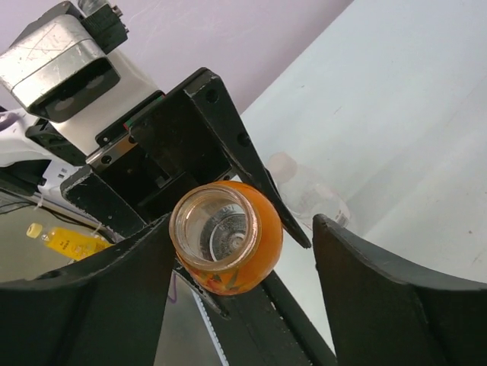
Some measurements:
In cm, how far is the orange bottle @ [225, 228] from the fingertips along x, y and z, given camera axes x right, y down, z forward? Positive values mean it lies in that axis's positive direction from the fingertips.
[-0.8, 0.3, -1.5]
